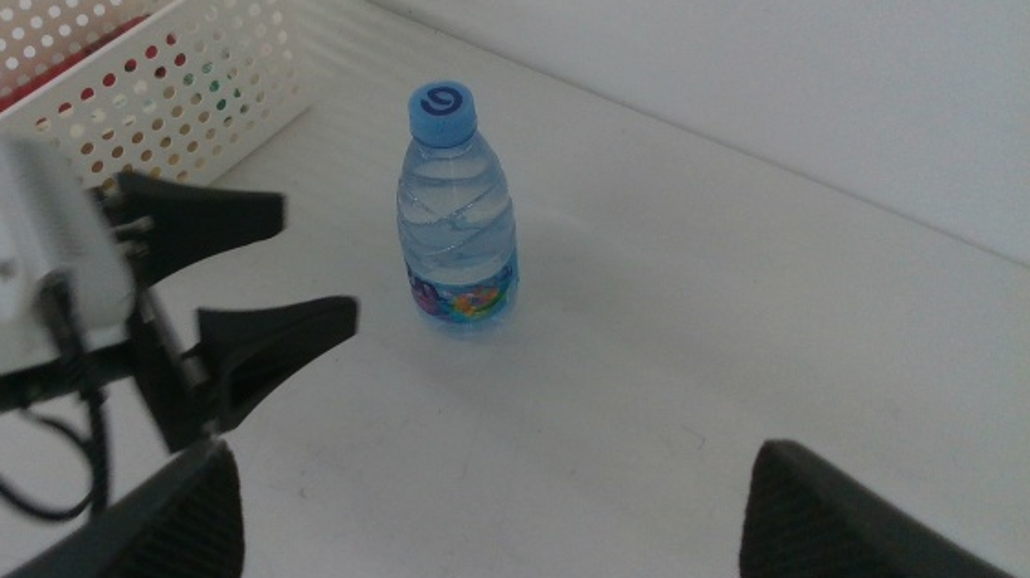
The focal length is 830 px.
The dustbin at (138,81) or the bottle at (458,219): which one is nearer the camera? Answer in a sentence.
Depth-wise, of the dustbin at (138,81) and the bottle at (458,219), the nearer is the bottle.
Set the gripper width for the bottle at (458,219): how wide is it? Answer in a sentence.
Side to side, the width of the bottle at (458,219) is about 2.3 inches.
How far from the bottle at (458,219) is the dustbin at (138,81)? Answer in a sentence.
A string stretched from the dustbin at (138,81) to the bottle at (458,219) would measure 8.8 inches.
